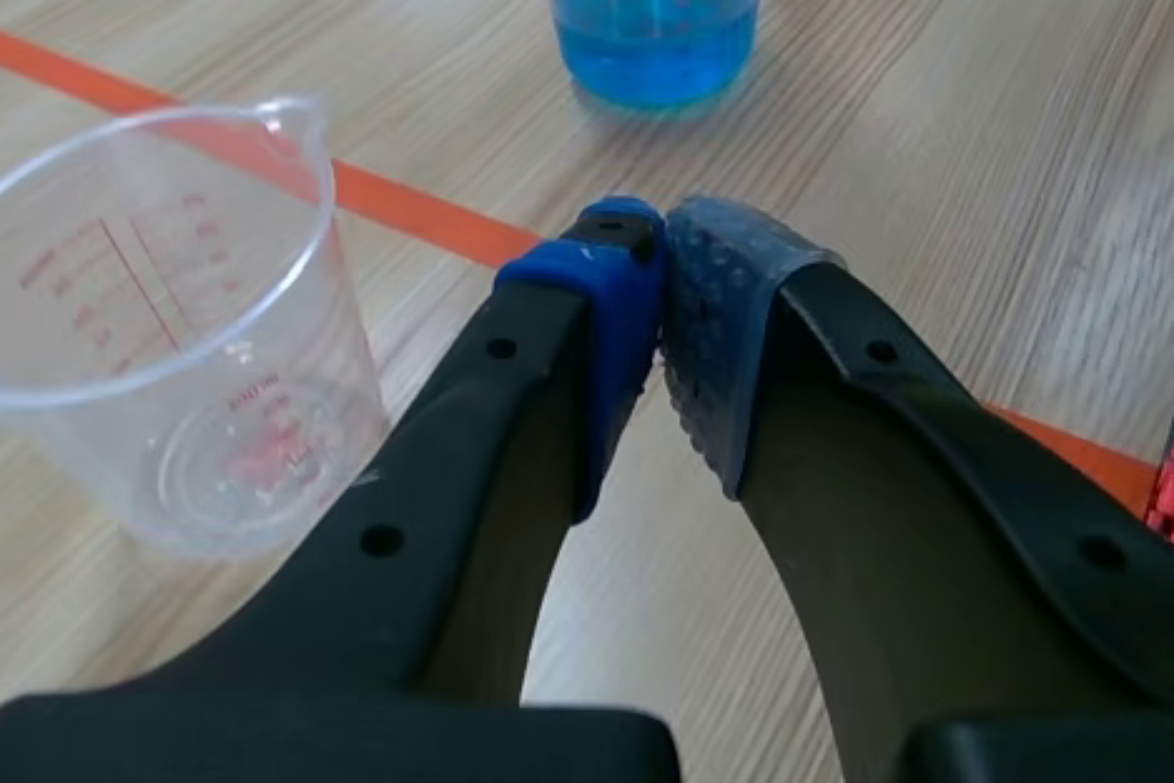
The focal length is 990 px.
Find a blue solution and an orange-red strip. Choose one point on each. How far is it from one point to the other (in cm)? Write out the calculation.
Blue solution: pixel (650, 18), depth ≈ 34.0 cm
Orange-red strip: pixel (462, 232), depth ≈ 33.6 cm
Gap across the image ≈ 9.8 cm
Depth gap = 34.0 - 33.6 = 0.4 cm
Distance = sqrt(gap across the image^2 + depth gap^2) = sqrt(9.8^2 + 0.4^2) = 9.8 cm
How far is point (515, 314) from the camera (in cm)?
9.2
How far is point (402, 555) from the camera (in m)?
0.064
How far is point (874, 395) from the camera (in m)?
0.080
